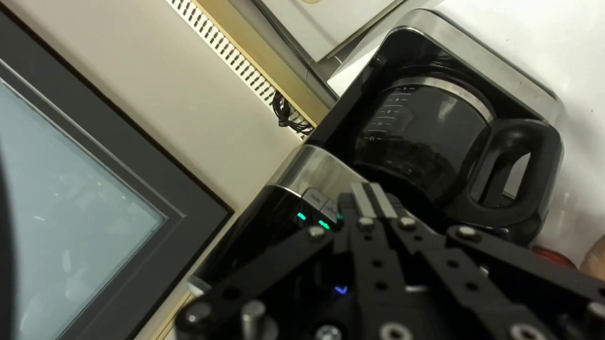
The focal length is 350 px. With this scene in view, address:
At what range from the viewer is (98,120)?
0.513 meters

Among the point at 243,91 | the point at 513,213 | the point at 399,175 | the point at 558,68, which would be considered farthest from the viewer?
the point at 243,91

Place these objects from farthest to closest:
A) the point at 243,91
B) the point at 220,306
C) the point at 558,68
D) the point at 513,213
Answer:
1. the point at 243,91
2. the point at 558,68
3. the point at 513,213
4. the point at 220,306

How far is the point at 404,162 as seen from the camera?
304 millimetres

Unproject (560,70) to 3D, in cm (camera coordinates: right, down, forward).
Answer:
(25.0, -9.9, 33.8)

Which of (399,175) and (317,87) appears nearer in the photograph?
(399,175)

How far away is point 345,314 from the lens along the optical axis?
3.44 inches

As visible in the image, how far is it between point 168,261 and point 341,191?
0.406m

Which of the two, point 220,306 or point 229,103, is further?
point 229,103

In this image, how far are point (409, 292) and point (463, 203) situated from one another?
0.220 metres

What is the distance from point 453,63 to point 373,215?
0.850 ft

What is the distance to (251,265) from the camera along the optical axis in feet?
0.342

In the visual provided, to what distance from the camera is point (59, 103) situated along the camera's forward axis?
1.615ft

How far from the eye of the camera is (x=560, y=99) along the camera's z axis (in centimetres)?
35.6

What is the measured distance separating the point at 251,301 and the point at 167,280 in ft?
1.709

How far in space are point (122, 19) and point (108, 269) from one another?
1.324 ft

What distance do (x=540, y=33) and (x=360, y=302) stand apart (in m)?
0.359

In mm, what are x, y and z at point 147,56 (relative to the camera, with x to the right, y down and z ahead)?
(-255, -187, 566)

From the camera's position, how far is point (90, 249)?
0.555 metres

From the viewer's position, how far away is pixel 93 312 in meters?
0.537

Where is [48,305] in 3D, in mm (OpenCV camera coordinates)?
(-389, 205, 530)

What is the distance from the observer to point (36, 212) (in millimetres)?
529

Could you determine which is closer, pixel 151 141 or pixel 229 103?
pixel 151 141
